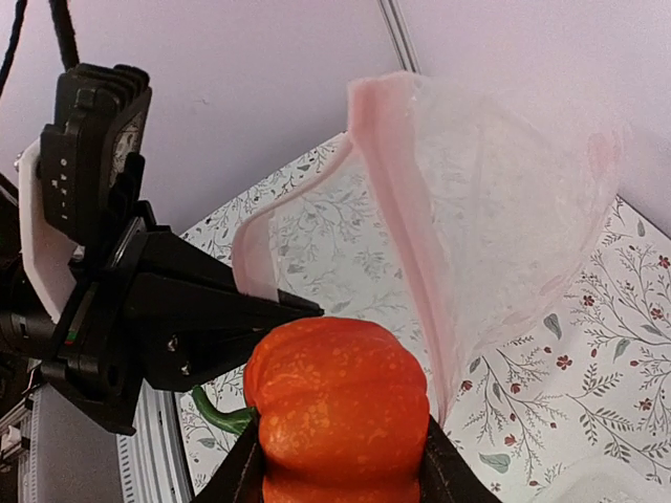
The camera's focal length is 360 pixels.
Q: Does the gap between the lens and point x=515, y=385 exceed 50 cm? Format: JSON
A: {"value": false}
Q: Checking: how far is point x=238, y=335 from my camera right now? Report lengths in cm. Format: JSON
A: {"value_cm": 15.6}
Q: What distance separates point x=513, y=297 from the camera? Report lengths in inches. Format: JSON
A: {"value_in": 16.5}
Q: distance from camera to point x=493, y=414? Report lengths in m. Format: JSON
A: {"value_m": 0.315}
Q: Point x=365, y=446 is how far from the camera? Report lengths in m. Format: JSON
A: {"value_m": 0.069}
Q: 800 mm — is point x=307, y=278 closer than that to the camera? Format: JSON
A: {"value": true}
